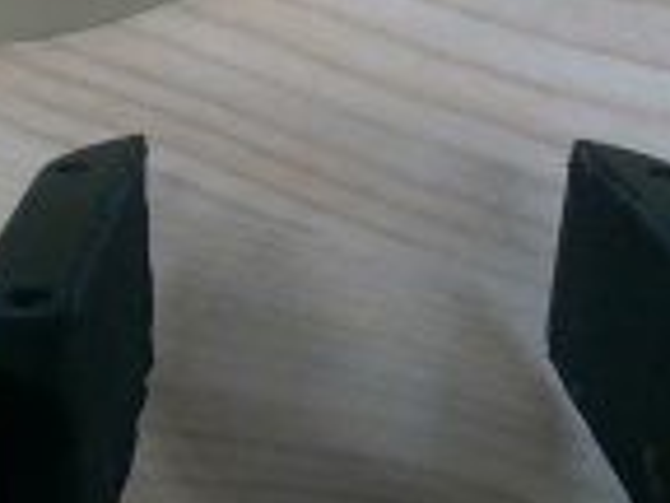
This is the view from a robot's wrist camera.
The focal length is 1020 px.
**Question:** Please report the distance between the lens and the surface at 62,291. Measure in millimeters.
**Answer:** 68

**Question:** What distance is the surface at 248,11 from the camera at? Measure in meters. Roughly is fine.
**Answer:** 0.13

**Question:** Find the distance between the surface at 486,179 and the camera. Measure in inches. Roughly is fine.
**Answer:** 5

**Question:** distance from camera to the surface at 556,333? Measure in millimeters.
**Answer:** 115

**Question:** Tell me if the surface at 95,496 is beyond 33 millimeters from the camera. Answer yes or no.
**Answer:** Yes.

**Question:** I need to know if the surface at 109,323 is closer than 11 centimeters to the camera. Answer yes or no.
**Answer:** Yes.

